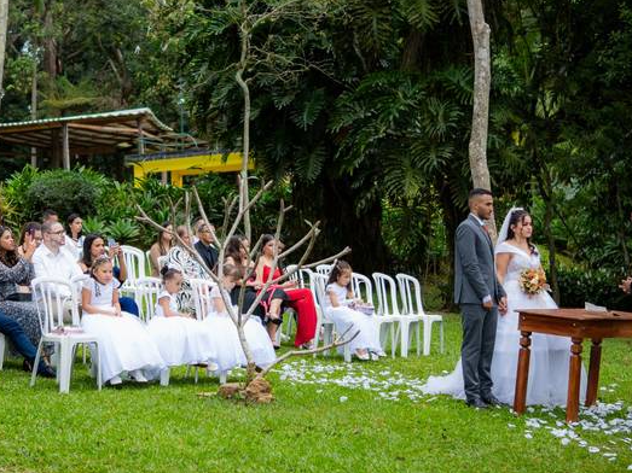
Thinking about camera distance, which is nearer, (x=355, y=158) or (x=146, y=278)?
(x=146, y=278)

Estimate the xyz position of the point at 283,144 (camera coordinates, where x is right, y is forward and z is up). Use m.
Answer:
(-0.60, 17.89, 1.71)

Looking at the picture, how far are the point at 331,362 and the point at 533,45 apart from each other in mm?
9986

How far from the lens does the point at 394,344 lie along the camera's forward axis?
12.1 meters

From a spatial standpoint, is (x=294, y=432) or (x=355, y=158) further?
(x=355, y=158)

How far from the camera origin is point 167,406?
25.8 ft

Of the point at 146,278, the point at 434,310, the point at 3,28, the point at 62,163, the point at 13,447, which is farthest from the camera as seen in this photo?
the point at 62,163

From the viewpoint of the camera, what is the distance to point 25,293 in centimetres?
976

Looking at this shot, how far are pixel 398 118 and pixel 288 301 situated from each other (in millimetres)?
5025

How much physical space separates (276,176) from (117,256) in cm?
588

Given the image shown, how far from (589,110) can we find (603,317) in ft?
32.7

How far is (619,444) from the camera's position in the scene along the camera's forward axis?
754cm

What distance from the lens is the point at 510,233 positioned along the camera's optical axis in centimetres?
904

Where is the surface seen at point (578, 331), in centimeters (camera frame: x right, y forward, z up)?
(207, 789, -74)

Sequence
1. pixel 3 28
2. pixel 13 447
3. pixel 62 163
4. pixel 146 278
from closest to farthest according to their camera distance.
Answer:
pixel 13 447 < pixel 146 278 < pixel 3 28 < pixel 62 163

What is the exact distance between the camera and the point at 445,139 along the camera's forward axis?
52.4 feet

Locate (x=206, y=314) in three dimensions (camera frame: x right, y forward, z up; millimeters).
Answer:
(-1150, 10175, -813)

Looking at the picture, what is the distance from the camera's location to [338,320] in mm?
11698

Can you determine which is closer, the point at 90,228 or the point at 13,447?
the point at 13,447

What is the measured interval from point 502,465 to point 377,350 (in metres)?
5.18

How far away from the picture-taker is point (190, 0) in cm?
1920

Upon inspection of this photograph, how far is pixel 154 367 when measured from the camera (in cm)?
913

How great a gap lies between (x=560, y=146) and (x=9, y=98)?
27381 mm
